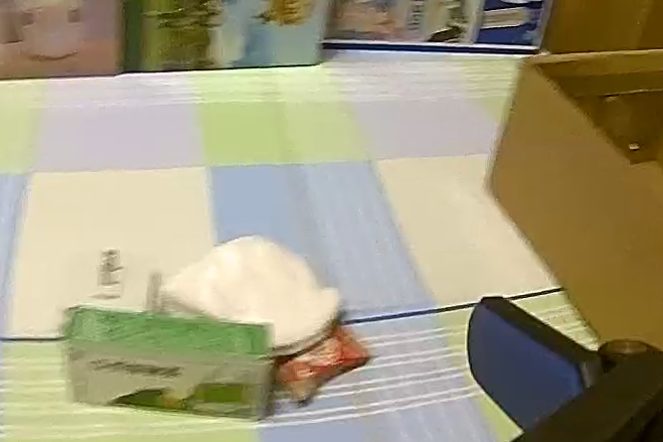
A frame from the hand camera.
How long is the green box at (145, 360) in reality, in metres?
Around 0.114 metres.
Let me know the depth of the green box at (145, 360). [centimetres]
Around 39.3 centimetres.
